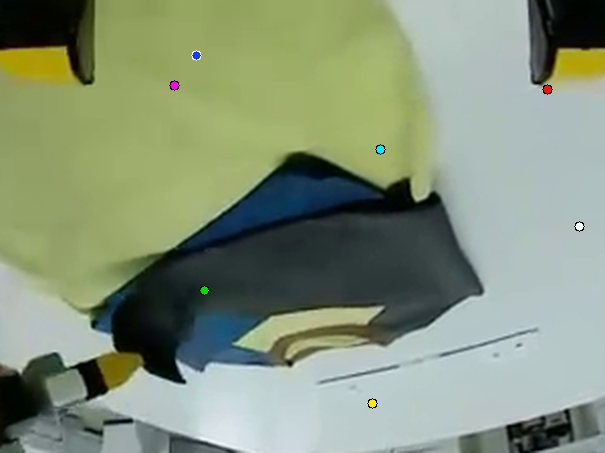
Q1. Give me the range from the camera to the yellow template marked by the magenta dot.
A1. 0.198 meters

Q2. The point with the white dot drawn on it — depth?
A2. 0.282 meters

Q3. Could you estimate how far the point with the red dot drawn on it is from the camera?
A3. 0.193 meters

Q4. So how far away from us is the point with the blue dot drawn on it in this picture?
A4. 0.185 meters

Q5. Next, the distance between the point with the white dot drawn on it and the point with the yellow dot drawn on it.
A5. 0.461 meters

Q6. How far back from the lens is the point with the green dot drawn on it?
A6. 0.343 meters

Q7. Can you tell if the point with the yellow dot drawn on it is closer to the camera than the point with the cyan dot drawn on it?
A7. No

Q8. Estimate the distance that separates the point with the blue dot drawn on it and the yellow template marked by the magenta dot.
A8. 0.021 meters

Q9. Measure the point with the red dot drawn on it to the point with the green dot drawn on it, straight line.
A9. 0.289 meters

